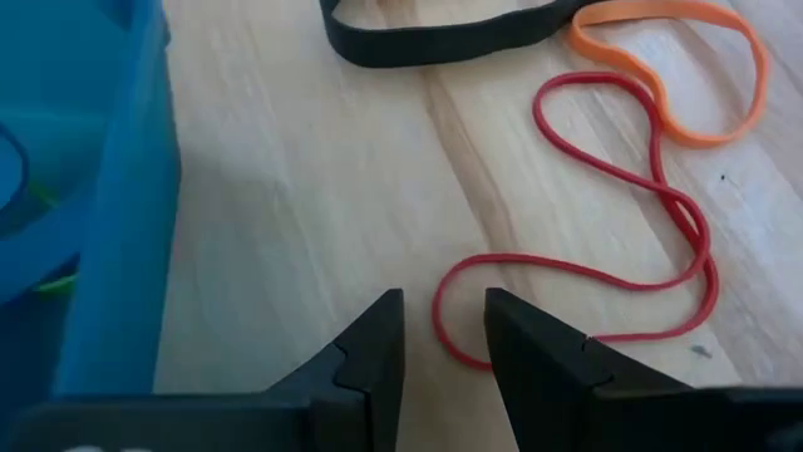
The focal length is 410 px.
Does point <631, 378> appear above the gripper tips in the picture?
no
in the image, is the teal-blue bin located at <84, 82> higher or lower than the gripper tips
higher
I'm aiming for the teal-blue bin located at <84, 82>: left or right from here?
left
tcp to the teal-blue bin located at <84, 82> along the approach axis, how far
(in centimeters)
1.1
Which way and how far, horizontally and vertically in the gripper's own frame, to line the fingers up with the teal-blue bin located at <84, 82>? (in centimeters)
left by 9.1; up by 5.6
